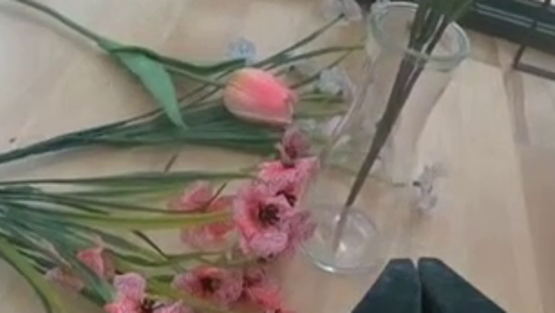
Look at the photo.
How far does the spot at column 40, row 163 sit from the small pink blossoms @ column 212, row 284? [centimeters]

About 12.9 cm, straight-line.

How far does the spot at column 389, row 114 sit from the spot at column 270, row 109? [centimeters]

About 11.6 cm, straight-line.

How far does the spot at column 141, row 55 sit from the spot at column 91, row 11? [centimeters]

About 7.5 cm, straight-line.

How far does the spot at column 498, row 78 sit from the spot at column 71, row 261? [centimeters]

About 39.3 cm, straight-line.

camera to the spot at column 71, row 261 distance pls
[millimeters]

The spot at column 71, row 261 sits about 270 mm away.

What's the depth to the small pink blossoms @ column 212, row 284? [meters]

0.294 m from the camera.

